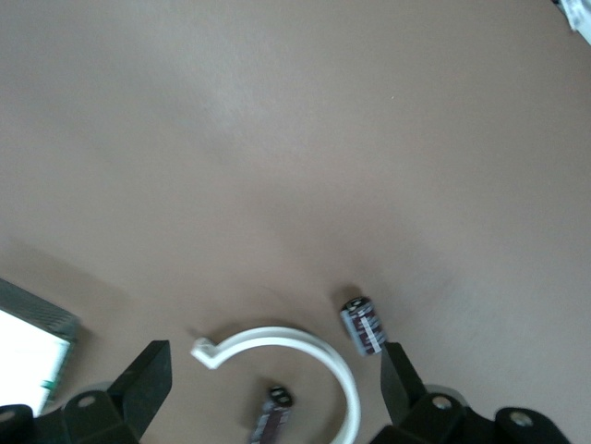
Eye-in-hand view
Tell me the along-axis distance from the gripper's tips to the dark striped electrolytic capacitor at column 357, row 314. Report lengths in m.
0.158 meters.

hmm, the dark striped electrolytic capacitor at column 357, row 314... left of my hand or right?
Right.

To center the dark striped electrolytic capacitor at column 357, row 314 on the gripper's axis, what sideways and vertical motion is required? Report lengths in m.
0.064 meters right / 0.031 meters down.

